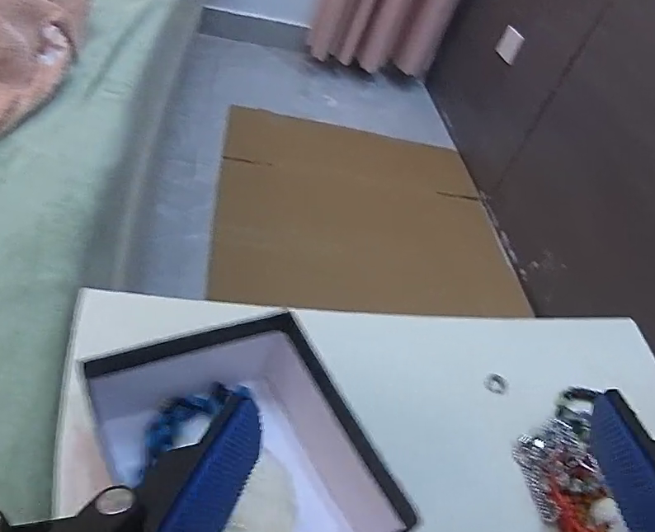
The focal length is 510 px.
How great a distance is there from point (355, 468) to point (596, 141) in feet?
3.123

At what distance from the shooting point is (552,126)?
106.4 cm

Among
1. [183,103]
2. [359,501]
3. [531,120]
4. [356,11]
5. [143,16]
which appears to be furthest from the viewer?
[356,11]

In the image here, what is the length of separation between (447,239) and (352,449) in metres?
0.998

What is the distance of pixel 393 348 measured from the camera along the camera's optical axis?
1.057 feet

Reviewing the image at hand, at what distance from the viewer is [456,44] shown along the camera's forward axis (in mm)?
1558

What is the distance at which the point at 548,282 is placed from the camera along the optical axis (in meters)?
1.033

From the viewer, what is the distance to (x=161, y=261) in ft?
2.944

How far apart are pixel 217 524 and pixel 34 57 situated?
1.576 feet

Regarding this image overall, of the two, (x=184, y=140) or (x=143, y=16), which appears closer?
(x=143, y=16)

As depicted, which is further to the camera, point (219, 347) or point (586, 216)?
point (586, 216)

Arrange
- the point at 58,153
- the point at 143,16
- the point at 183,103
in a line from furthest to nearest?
the point at 183,103
the point at 143,16
the point at 58,153

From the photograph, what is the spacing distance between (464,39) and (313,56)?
0.495m

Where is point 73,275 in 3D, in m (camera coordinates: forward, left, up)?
(0.306, 0.169, -0.006)

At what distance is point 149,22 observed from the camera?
57.7 cm

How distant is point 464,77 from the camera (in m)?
1.492

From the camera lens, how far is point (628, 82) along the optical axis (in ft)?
2.743

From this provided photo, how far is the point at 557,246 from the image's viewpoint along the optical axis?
1018 mm

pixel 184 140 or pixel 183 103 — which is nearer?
pixel 184 140

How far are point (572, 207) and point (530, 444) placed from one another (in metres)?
0.833

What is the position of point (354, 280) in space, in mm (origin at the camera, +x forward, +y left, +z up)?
(1001, -53, -27)

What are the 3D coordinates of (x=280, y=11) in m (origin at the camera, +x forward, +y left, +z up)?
(1.573, 0.188, 0.854)

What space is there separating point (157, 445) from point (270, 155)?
1049 mm
